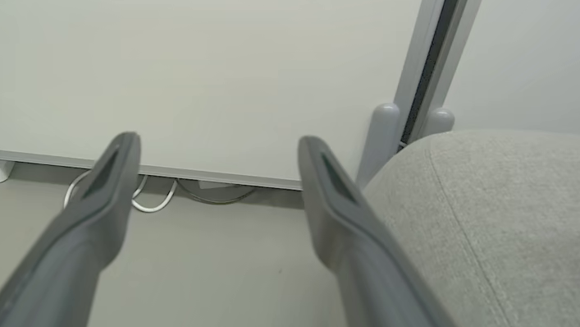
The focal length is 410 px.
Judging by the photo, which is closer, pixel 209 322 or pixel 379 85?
pixel 209 322

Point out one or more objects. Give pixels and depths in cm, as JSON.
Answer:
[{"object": "seat", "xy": [520, 227], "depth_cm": 26.7}]

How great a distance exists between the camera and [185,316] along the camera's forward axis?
22.33 inches

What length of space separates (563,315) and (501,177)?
0.114m

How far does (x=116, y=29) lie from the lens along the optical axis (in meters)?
0.552

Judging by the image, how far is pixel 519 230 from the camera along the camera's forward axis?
0.265m

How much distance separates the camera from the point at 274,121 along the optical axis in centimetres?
65.6

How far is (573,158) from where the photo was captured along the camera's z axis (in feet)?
1.087

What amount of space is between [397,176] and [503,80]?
1.210ft

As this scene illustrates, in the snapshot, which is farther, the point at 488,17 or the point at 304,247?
the point at 304,247

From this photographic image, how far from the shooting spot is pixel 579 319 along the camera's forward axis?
213 millimetres

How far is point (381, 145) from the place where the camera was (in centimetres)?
68.9

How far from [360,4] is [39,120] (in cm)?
55.3

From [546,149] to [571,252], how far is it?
126 mm

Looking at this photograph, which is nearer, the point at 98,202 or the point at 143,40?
the point at 98,202

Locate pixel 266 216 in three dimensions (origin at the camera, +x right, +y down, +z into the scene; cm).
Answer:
(-4.7, 9.8, 76.2)

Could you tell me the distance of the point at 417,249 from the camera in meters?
0.294

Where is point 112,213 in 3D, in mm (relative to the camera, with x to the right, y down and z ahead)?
(-37, 11, 81)
